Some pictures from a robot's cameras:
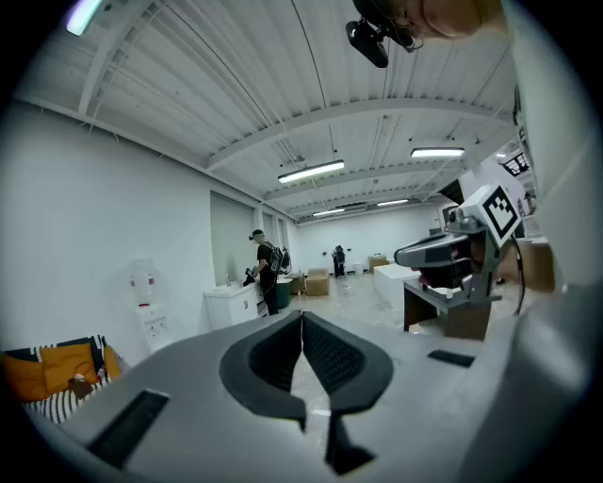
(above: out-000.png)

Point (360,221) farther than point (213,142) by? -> roughly 3.69 meters
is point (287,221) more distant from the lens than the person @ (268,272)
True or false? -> true
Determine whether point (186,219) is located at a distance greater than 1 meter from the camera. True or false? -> true
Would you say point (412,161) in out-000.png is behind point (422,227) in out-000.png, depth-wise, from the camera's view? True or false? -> false
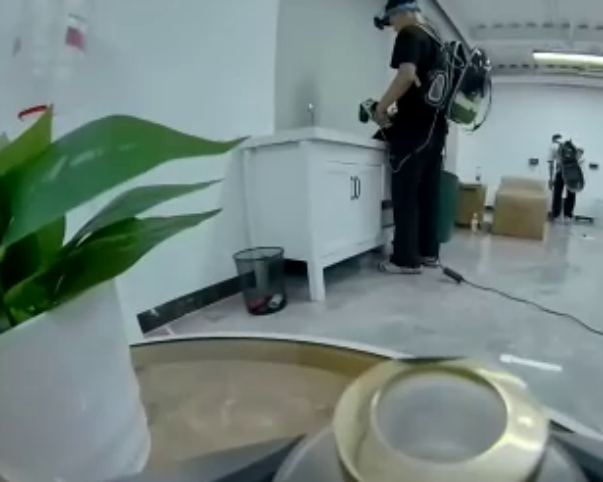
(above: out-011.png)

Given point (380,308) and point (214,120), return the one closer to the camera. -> point (380,308)
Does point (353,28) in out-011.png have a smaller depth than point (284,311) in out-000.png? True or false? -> true
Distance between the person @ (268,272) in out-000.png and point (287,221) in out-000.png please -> roughly 3.27 meters
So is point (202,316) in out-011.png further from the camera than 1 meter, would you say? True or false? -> true
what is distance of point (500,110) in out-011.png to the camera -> roughly 4.56 meters
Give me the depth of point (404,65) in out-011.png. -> roughly 1.49 meters
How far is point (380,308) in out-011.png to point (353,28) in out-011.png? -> roughly 2.46 meters
